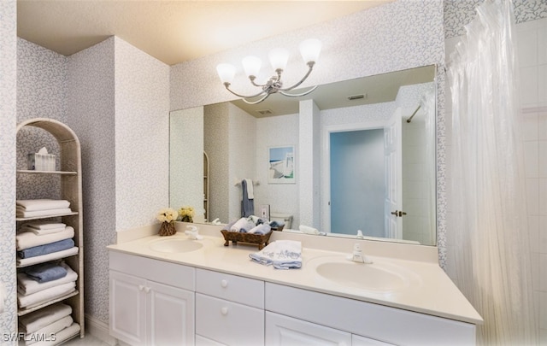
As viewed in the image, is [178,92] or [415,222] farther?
[178,92]

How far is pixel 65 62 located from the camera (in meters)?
1.93

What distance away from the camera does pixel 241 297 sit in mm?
1135

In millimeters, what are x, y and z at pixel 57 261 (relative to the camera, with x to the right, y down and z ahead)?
(-1707, 703, 1722)

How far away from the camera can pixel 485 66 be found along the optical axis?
97cm

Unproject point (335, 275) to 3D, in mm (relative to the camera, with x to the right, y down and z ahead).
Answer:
(363, 601, 1276)

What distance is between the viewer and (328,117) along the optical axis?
1.56 m

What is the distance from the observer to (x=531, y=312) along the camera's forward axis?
872 mm

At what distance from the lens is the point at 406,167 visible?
4.44 feet

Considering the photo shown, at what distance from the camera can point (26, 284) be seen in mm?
1397

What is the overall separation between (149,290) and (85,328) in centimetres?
91

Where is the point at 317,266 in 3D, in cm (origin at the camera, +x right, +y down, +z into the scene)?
(25, 52, 122)

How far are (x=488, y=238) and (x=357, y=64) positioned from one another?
3.86 feet

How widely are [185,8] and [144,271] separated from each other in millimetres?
1718

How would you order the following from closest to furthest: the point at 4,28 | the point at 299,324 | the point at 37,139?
the point at 299,324 → the point at 4,28 → the point at 37,139

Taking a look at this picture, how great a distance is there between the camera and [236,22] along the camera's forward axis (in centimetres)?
150

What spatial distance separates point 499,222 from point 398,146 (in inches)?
23.8

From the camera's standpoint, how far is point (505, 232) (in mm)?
915

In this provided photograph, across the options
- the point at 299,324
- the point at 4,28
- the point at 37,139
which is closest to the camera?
the point at 299,324

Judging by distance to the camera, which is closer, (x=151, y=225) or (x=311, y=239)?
(x=311, y=239)

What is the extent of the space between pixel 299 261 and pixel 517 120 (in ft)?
3.75

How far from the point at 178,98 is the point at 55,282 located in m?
1.67

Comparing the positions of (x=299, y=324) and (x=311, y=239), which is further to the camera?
(x=311, y=239)
